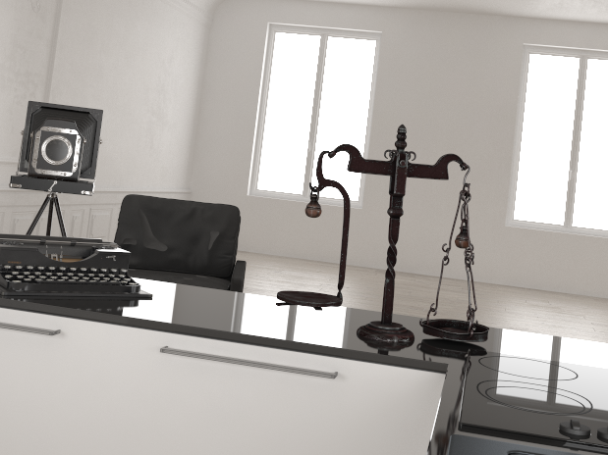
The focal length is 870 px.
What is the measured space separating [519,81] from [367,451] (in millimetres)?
11005

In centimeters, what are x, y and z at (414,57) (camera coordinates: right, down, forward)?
(160, -248, 1241)

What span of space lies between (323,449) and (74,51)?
8011 millimetres

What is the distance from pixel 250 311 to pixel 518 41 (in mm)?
10826

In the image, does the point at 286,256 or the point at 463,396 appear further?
the point at 286,256

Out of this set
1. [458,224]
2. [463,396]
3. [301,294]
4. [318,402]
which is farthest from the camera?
[458,224]

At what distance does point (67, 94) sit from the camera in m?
9.11

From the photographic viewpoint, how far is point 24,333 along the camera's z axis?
1.96 metres

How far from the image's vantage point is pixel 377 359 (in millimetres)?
1798

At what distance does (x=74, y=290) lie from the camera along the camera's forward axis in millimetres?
2103

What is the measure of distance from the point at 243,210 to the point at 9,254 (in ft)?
35.8

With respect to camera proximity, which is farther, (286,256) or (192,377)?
(286,256)

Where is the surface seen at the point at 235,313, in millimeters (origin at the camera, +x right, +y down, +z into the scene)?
(-161, 200, 2099)

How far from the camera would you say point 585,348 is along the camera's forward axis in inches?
84.0

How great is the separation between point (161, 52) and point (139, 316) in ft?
32.4

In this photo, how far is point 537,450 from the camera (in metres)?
1.21

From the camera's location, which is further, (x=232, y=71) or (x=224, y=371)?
(x=232, y=71)

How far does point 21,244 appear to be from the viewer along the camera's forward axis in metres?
2.20

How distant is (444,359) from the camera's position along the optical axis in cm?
181

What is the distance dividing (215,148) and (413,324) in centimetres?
1108

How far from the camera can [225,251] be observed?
594 centimetres

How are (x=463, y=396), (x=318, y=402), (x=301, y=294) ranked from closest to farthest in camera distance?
1. (x=463, y=396)
2. (x=318, y=402)
3. (x=301, y=294)

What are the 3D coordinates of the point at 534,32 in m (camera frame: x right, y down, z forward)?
(3.30, -2.77, 12.04)
